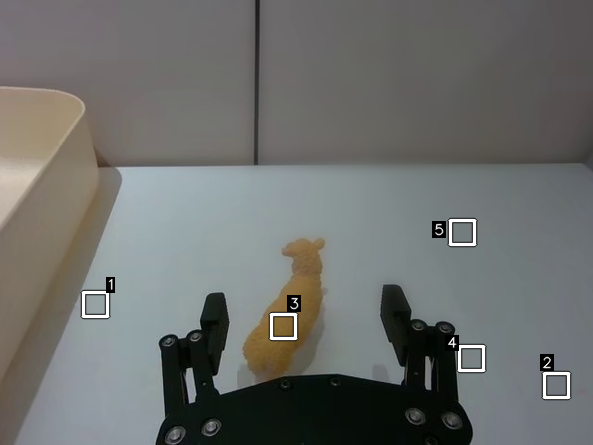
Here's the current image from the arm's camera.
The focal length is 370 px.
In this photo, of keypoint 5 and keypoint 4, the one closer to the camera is keypoint 4.
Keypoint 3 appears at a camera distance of 19.3 cm.
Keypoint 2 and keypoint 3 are 20.2 cm apart.
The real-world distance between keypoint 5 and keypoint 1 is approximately 33.1 cm.
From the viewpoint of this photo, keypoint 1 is 26.4 cm away.
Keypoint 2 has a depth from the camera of 24.8 cm.
